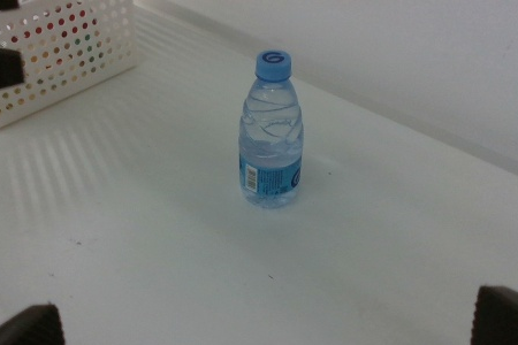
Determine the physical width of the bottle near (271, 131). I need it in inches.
Roughly 2.5 in.
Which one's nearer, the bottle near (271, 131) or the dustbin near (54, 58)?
The bottle is closer to the camera.
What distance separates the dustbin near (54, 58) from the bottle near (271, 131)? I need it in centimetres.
Roughly 33.7 cm in a straight line.
